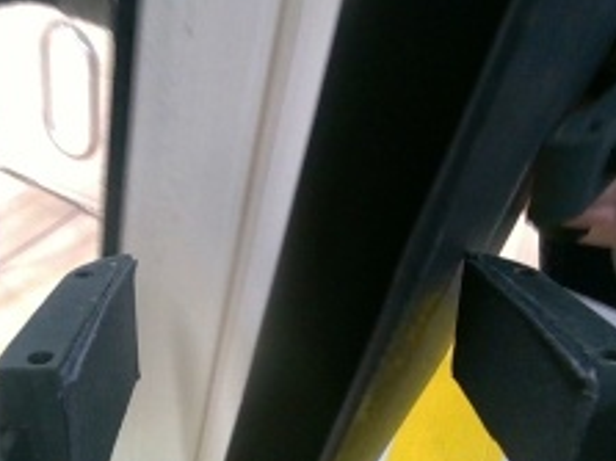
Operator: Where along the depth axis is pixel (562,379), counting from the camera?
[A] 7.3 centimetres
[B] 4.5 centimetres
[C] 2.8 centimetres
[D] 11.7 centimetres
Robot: A
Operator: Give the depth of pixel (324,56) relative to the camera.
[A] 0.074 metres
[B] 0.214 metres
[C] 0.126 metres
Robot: A
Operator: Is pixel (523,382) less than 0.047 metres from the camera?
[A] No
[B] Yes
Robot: A
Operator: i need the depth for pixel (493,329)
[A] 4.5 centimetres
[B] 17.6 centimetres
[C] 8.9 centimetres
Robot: C
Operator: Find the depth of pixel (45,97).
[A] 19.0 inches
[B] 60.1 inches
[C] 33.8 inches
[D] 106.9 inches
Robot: A
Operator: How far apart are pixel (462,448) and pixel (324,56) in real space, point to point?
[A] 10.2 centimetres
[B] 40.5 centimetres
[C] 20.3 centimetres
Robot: C
